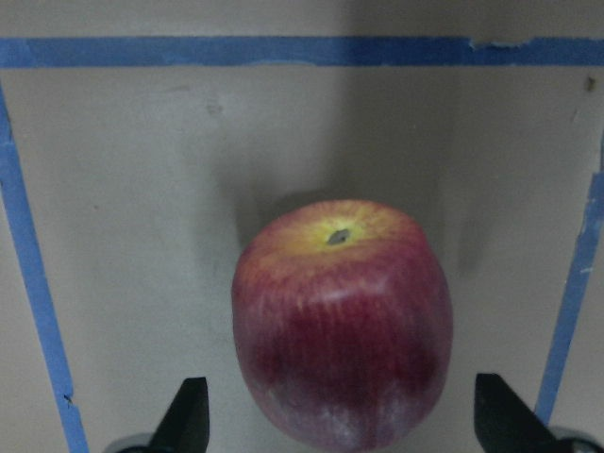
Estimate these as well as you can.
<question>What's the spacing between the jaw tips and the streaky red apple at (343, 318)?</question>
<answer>2.1 inches</answer>
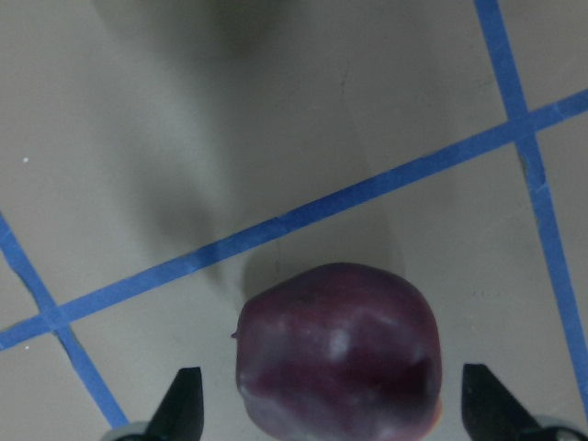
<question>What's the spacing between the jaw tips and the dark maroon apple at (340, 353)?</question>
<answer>0.5 inches</answer>
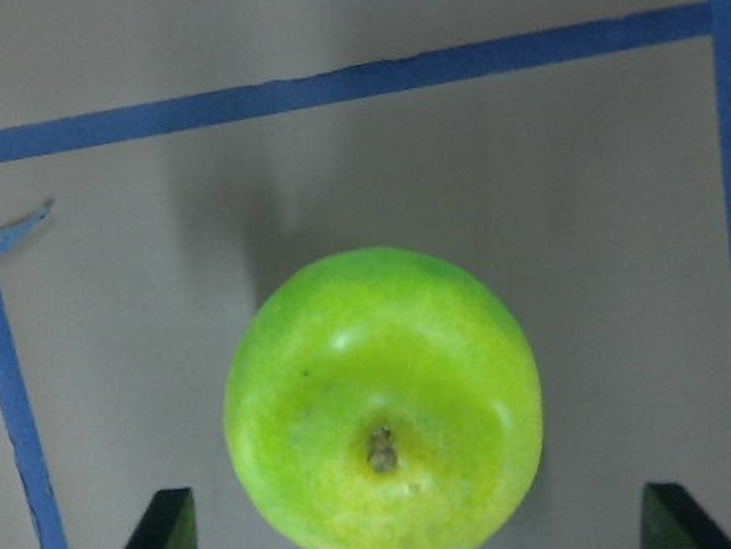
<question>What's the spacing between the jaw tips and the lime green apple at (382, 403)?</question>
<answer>0.9 inches</answer>
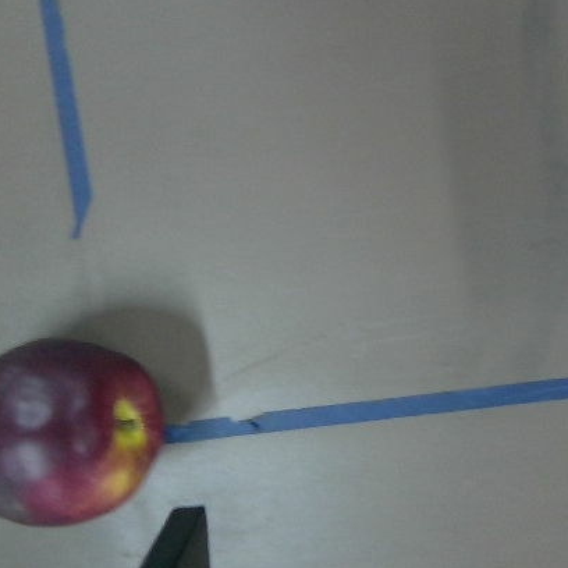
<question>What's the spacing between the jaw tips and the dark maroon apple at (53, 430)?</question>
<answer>6.1 inches</answer>
